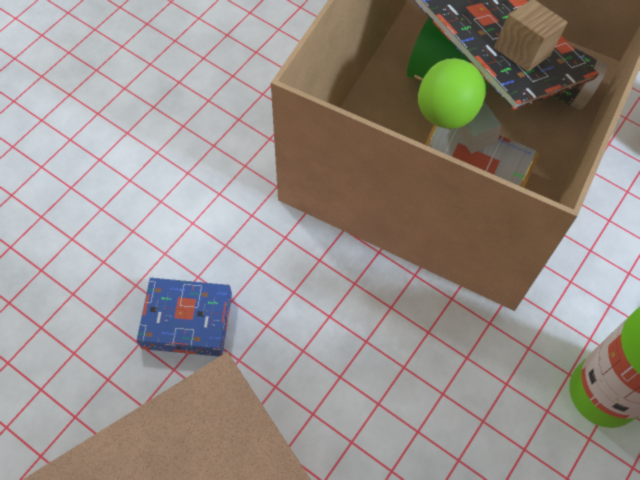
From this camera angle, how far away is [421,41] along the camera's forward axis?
3.024 feet

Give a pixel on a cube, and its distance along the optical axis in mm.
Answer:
(530, 34), 778 mm

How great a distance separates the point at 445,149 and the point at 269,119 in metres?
0.229

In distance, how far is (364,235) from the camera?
878 mm

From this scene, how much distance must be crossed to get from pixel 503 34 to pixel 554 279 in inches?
10.96

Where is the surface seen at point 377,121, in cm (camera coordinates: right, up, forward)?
(7.2, 14.8, 96.2)

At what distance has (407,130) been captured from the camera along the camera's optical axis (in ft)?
3.139

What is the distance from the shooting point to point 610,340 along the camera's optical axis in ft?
2.337

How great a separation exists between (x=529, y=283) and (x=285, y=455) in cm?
30.0

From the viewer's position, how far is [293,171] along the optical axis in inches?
32.88

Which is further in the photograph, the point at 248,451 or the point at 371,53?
the point at 371,53

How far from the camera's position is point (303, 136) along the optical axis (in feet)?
2.512

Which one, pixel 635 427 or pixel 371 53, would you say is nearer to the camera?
pixel 635 427

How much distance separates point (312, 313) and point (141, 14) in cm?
48.9

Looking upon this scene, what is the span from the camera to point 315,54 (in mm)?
785

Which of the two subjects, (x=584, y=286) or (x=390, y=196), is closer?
(x=390, y=196)

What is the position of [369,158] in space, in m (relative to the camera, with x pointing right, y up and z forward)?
(0.048, 0.078, 0.740)

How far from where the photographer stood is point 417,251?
33.39 inches
